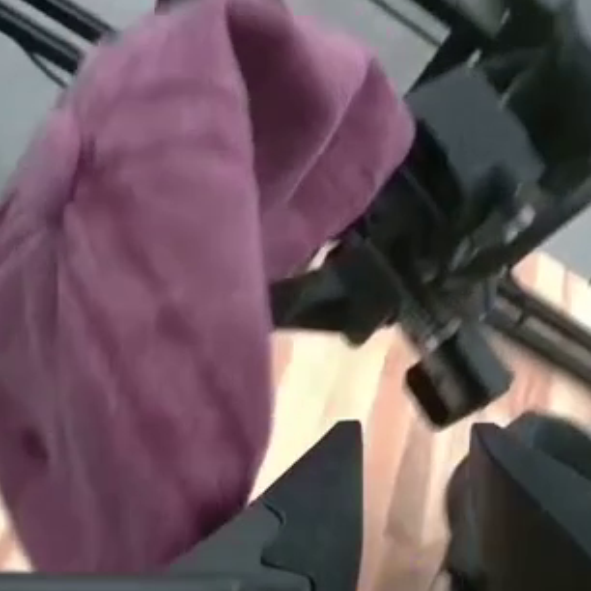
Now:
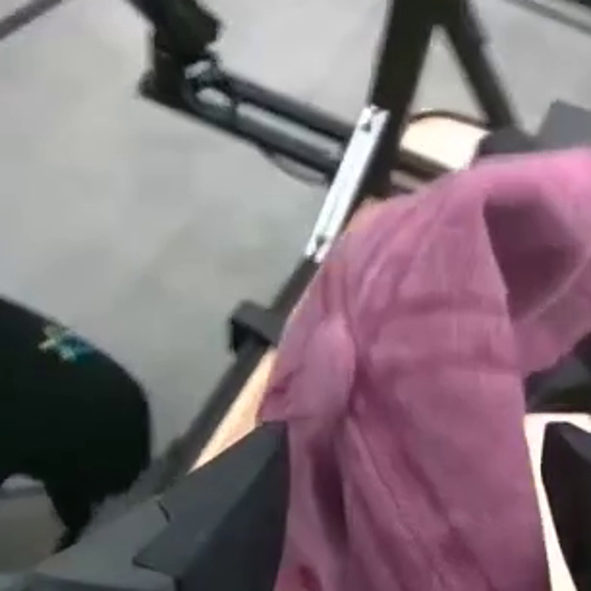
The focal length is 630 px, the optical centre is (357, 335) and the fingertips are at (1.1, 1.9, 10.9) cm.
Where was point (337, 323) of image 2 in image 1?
[64, 111]
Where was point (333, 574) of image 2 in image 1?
[54, 413]
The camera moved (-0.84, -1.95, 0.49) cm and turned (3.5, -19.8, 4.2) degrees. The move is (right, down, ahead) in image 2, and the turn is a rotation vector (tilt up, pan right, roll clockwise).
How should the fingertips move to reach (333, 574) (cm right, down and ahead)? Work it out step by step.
Match in image 1: (54, 413)
Lens distortion: small
Corrected for the turn = (54, 413) rotated by (-3.5, 19.8, -4.2) degrees = (297, 456)
Shift in y = 456 - 574 = -118 px
Pixels from centre = 456 - 335 = 121 px
Depth = (focal length * move down - pixels from centre * move ahead) / shift = (630 * (-1.95) - 121 * 0.49) / (-118) = (-1228.5 - 59.29) / (-118) = -1287.79 / (-118) = 10.9 cm
Right of the camera = (x - centre x) * depth / focal length = (333 - 357) * 10.9 / 630 = -0.4 cm
Down from the camera = (y - centre y) * depth / focal length = (574 - 335) * 10.9 / 630 = 4.1 cm
From the fingertips = (right, down, depth) - fingertips = (-0.4, 4.1, 10.9) - (1.1, 1.9, 10.9) = (-1.5, 2.2, 0.0) cm
Is that point where the fingertips would close? no
